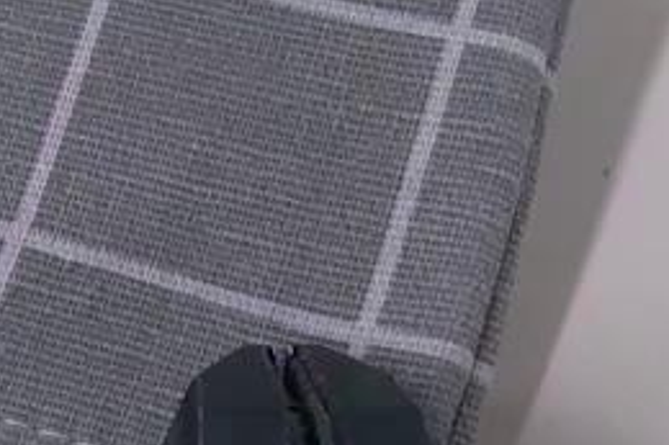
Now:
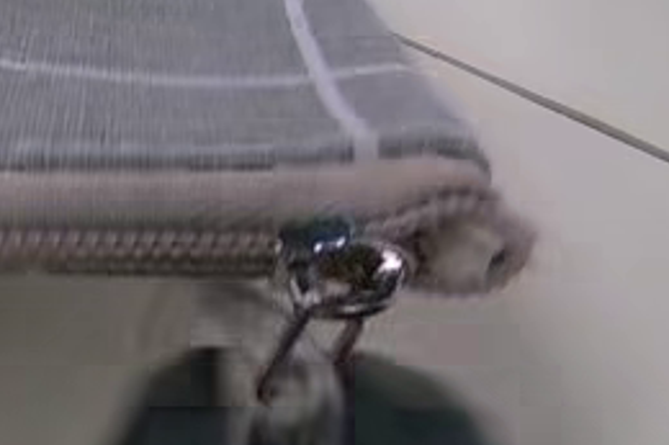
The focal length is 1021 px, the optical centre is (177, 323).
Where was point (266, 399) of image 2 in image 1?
moved
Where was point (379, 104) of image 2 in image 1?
moved
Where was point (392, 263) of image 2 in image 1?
moved
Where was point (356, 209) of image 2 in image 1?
moved
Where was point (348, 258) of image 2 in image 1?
moved
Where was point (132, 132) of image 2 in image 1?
moved
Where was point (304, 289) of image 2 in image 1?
moved
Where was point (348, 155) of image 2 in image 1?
moved
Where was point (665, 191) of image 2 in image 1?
out of view
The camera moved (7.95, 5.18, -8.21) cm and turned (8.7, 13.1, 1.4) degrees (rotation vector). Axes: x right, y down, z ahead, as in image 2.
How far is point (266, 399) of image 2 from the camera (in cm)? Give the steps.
Match in image 1: it moved, so can't triangulate
Depth: about 8.5 cm
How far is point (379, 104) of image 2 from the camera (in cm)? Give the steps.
Match in image 1: it moved, so can't triangulate
Depth: about 10.1 cm
